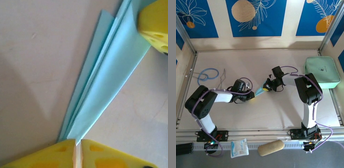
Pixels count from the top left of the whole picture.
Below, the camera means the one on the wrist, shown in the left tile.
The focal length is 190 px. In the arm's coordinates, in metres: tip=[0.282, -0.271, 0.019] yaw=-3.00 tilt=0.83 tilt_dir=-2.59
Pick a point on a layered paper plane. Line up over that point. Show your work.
Layered paper plane: at (111, 68)
Spot straight below the gripper: (71, 146)
Gap right in the picture ≈ 0.032 m
Gap up in the picture ≈ 0.038 m
Picture right, in the arm's axes = (cos(yaw), sin(yaw)) = (cos(-3.00), sin(-3.00)) = (-0.990, -0.141)
Picture up, in the arm's axes = (-sin(yaw), cos(yaw)) = (0.141, -0.990)
Move = gap right * picture right + gap up * picture up = 0.032 * (-0.990, -0.141) + 0.038 * (0.141, -0.990) = (-0.026, -0.042) m
New position = tip + move = (0.282, -0.271) + (-0.026, -0.042) = (0.256, -0.313) m
Distance to move = sqrt((-0.026)^2 + (-0.042)^2) = 0.049 m
Already lined up (within 0.02 m)? 0.049 >= 0.02, so no
